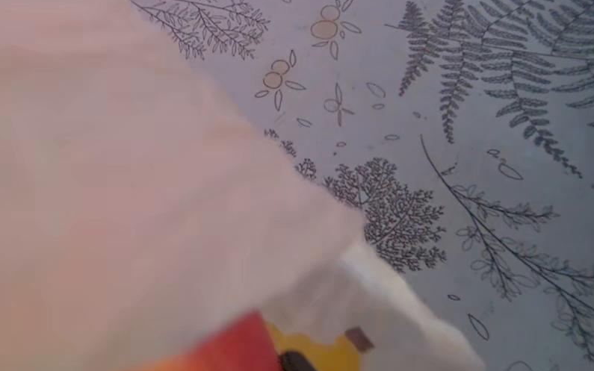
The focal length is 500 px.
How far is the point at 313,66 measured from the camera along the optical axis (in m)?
0.269

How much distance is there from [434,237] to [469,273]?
1.7 cm

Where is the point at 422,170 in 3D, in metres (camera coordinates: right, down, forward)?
(0.050, -0.008, 0.249)

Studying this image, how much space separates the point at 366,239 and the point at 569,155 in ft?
0.272

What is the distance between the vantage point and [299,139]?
258 millimetres

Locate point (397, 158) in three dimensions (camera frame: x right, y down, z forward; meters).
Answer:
(0.041, -0.013, 0.252)

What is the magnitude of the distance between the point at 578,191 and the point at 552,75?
0.048 metres

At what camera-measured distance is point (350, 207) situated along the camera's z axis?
24.6cm

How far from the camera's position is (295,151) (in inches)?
10.10

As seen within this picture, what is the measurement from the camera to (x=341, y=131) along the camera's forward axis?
0.258 metres

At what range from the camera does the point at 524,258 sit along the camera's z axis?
0.775 feet

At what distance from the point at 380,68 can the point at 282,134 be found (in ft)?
0.182

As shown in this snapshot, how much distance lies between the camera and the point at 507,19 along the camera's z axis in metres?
0.267

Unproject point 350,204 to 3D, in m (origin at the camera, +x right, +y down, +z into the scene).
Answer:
(0.021, 0.007, 0.247)

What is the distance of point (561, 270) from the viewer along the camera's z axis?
0.768 ft

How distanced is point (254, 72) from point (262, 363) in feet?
0.716

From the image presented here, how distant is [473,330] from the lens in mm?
229
